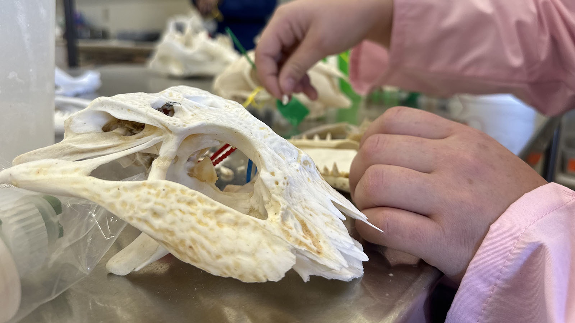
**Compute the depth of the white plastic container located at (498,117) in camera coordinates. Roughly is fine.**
roughly 0.99 meters

